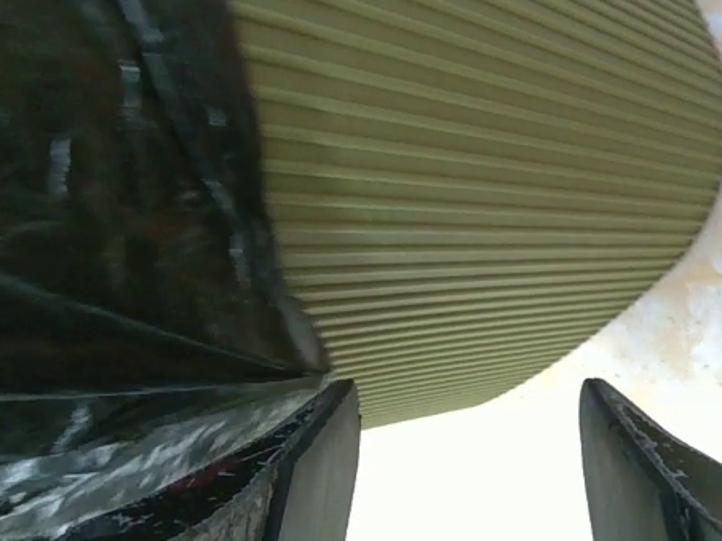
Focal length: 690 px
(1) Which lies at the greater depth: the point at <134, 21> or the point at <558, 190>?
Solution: point at <558, 190>
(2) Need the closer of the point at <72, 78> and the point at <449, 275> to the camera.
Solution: point at <72, 78>
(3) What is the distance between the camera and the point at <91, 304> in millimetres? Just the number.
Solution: 105
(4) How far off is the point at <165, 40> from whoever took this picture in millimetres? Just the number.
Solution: 100
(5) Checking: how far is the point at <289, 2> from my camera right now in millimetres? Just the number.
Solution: 111
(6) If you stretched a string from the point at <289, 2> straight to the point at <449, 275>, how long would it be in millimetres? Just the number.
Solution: 65
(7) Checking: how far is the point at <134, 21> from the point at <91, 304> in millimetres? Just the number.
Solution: 39
